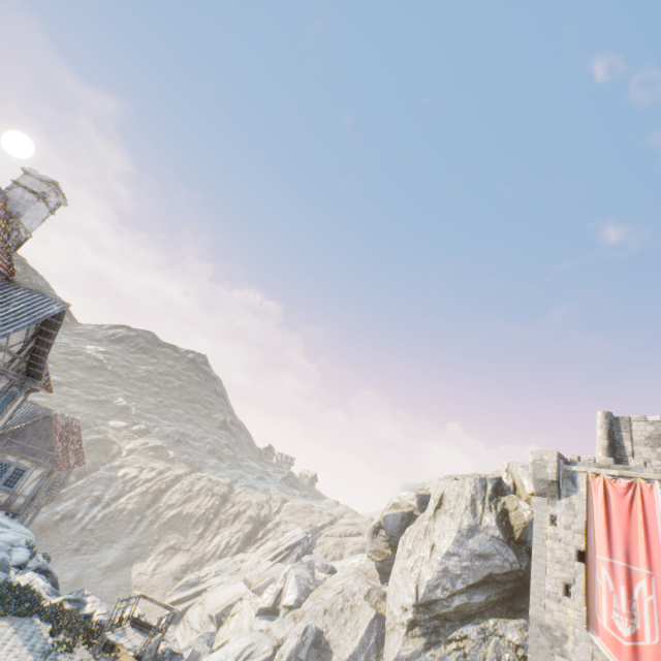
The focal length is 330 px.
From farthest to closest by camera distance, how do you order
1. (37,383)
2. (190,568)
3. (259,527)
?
(259,527) > (190,568) > (37,383)

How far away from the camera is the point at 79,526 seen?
132 feet

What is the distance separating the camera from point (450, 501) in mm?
28016

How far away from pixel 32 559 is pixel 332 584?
26.1 m

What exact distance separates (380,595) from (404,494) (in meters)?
8.79

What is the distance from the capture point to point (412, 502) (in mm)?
32281

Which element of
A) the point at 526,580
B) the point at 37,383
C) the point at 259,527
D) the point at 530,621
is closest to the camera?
the point at 37,383

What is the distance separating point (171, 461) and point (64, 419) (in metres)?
46.3

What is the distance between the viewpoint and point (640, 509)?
1753 cm

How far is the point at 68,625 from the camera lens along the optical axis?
11859 mm

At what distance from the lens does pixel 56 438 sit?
22281mm

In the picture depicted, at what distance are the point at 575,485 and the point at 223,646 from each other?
3156 cm

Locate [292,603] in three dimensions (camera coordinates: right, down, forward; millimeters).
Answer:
(-3497, 25339, 30656)

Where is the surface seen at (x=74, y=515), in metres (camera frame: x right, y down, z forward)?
(-31.76, 23.03, 41.06)

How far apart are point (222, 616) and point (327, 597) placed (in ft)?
35.8

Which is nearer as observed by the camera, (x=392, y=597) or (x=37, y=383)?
(x=37, y=383)

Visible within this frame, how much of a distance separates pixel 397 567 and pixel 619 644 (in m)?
15.3

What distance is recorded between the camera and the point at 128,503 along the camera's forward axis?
4709 cm

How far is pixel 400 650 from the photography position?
2231 cm

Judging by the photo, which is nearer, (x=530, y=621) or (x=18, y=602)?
(x=18, y=602)

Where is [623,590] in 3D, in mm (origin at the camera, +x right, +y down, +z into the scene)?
(14604, 12956, 16484)

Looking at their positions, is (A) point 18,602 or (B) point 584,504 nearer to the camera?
(A) point 18,602

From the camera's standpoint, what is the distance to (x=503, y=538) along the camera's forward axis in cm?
2297
